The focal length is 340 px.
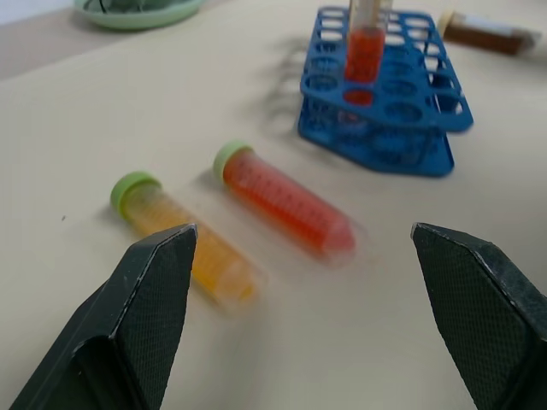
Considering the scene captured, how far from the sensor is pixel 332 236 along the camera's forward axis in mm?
193

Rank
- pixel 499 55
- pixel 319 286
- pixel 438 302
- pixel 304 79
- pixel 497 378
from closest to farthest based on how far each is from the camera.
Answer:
pixel 497 378
pixel 438 302
pixel 319 286
pixel 304 79
pixel 499 55

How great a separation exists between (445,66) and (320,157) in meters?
0.135

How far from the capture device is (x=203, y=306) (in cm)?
17.3

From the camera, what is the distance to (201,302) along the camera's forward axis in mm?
174

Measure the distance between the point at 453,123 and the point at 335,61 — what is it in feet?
0.391

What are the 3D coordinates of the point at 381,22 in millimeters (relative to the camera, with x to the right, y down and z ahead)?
(79, -135, 243)

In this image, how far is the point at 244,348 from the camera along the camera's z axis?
6.15 inches

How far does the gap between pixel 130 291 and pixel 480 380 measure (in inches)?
2.89

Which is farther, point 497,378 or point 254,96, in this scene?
point 254,96

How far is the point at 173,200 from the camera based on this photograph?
0.225 meters

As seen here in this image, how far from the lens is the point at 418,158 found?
248mm

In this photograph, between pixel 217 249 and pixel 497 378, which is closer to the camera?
pixel 497 378

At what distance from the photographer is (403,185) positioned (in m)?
0.238

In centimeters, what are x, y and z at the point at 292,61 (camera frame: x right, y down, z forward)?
(2.1, -16.4, 37.9)

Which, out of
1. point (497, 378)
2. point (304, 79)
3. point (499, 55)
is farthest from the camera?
point (499, 55)

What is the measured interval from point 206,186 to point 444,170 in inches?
6.81

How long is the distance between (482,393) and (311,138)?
0.744 feet

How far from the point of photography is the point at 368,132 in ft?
0.874

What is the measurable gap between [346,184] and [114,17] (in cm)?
42.0

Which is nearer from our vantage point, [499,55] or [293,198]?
[293,198]

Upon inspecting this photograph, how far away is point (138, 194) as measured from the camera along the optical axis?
217 mm

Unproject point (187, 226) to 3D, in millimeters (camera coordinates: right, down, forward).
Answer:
(-24, 6, 95)
